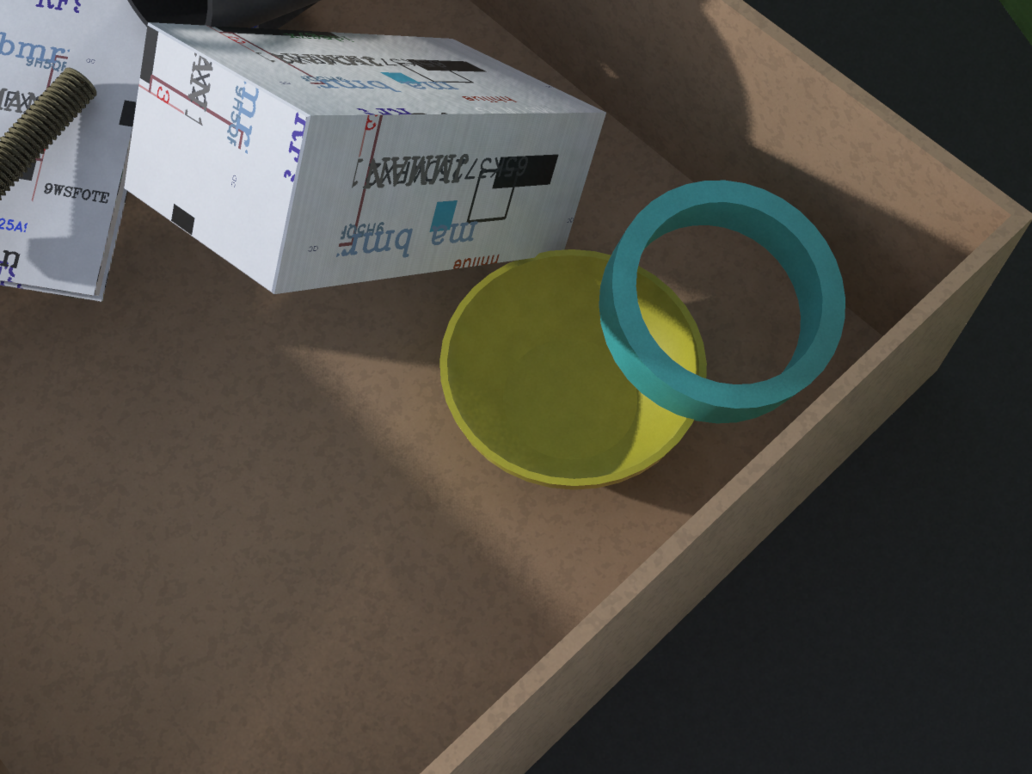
Operator: I'm trying to tell which is farther from the camera, the box seen at [353, 152] or the bowl seen at [561, 373].
Robot: Ranking the box seen at [353, 152] and the bowl seen at [561, 373] by depth, the farther comes out as the bowl.
Operator: Can you tell how far the spot at [361, 752] is from the camera? (Unit: cm)
Robot: Relative to the camera, the spot at [361, 752] sits at a depth of 48.9 cm.
Operator: From where this photo was taken, how far away is the spot at [689, 743]? (Unit: cm)
Robot: The camera's distance to the spot at [689, 743] comes out to 49.3 cm.
Operator: Camera distance of the spot at [646, 618]? (Unit: cm)
Robot: Relative to the camera, the spot at [646, 618] sits at a depth of 44.3 cm.
Operator: Depth reading at the spot at [284, 612]? (Unit: cm)
Robot: In camera coordinates, the spot at [284, 612] has a depth of 51.4 cm.
